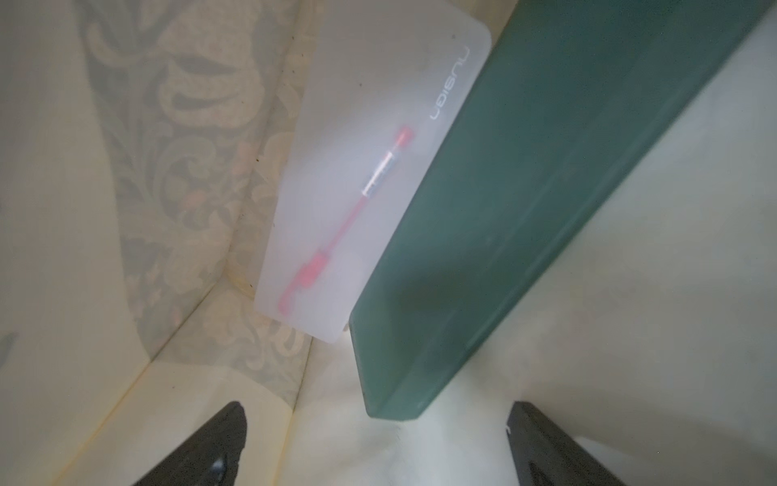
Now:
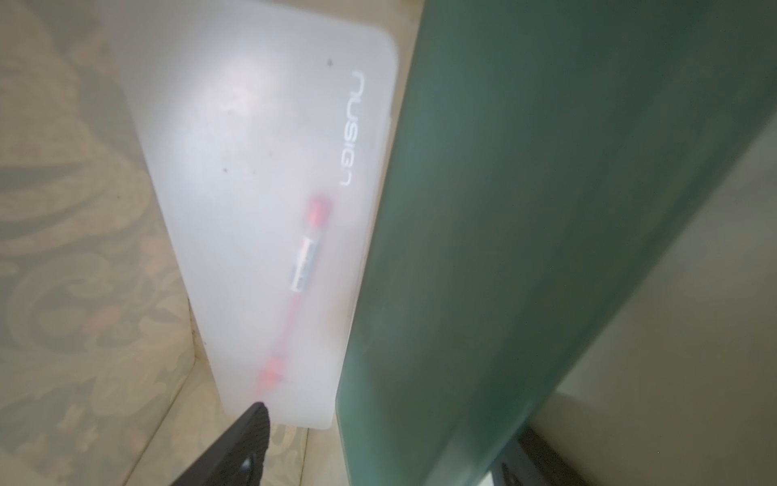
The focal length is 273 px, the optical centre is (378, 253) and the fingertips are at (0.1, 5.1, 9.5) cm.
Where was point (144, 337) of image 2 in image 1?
[208, 229]
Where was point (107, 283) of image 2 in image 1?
[208, 169]
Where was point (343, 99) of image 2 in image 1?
[452, 60]
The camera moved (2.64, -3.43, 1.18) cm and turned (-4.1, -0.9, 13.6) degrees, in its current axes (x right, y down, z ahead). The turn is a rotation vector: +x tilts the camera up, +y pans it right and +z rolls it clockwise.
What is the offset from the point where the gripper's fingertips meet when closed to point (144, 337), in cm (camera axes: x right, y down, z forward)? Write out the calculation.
In image 1: (208, 229)
Lens distortion: small, but non-square pixels can throw off triangulation
Depth by eye ≈ 15.1 cm
Right of the camera ≈ -13.0 cm
Down from the camera ≈ 4.3 cm
From the fingertips = (right, down, depth) - fingertips = (-13.0, 4.3, 15.1) - (0.1, 5.1, 9.5) = (-13.1, -0.8, 5.6) cm
Between the fingers? no
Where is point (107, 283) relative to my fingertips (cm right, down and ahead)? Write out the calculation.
In image 1: (208, 169)
Lens distortion: small, but non-square pixels can throw off triangulation
Depth by eye ≈ 12.5 cm
Right of the camera ≈ -12.5 cm
Down from the camera ≈ 1.2 cm
From the fingertips = (right, down, depth) - fingertips = (-12.5, 1.2, 12.5) - (0.1, 5.1, 9.5) = (-12.6, -3.9, 3.0) cm
Between the fingers? no
